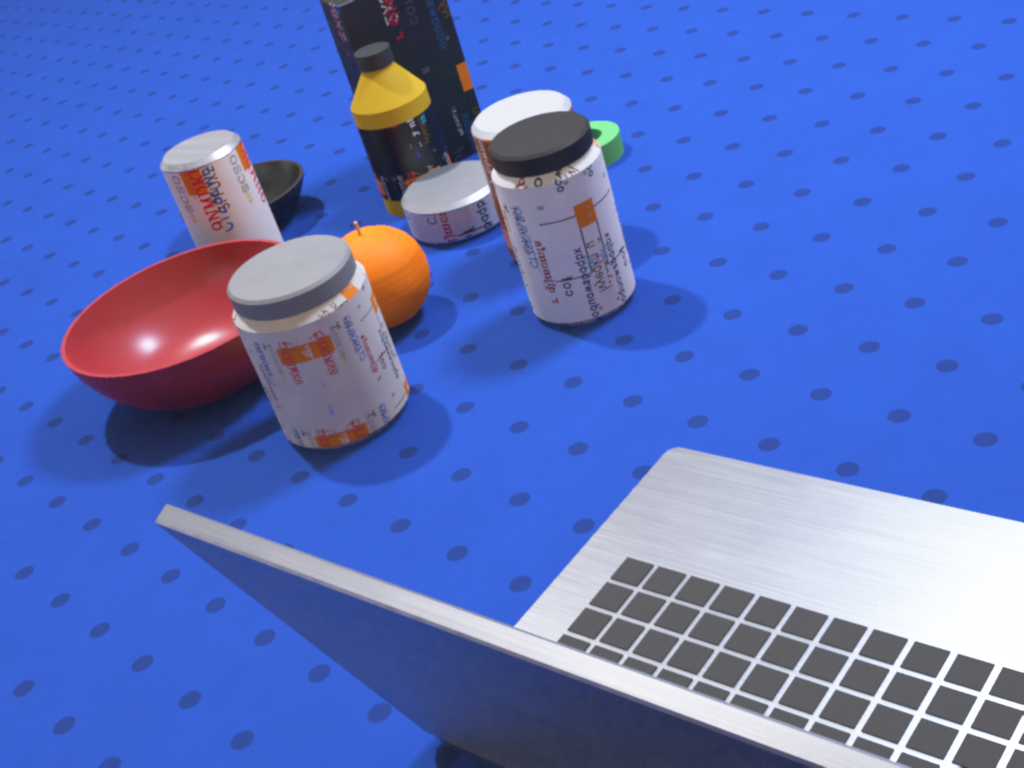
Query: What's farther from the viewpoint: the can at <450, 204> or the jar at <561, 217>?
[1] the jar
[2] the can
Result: [2]
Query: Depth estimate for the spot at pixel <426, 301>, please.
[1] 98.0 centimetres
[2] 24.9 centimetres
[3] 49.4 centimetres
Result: [1]
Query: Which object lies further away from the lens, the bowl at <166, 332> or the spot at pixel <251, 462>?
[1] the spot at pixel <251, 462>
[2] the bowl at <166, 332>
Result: [2]
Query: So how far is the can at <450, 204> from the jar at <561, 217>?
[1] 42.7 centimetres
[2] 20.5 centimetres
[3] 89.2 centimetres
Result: [2]
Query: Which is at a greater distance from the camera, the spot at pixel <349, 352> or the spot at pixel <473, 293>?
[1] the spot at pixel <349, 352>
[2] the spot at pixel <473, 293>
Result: [2]
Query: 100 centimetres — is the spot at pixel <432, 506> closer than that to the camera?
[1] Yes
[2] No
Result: [1]
